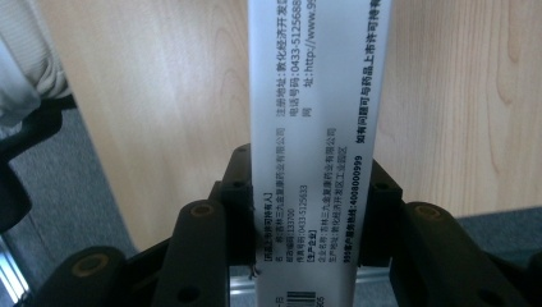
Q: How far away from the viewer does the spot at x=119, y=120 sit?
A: 9.0 inches.
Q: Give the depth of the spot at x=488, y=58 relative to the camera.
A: 8.6 inches.
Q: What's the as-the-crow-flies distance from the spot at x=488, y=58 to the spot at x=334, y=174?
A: 9.1 inches.
